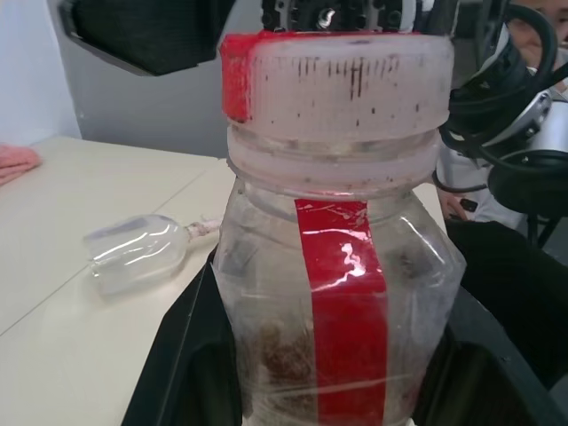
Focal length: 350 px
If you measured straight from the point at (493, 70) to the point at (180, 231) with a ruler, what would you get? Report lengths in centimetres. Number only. 30.7
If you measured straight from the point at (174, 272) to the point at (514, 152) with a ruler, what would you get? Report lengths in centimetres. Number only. 31.4
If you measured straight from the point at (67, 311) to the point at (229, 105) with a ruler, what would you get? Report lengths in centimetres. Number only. 33.6
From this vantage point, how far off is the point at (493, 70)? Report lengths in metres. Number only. 0.208
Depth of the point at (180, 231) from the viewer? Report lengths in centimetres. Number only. 37.4
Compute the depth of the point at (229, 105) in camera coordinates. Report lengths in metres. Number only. 0.061
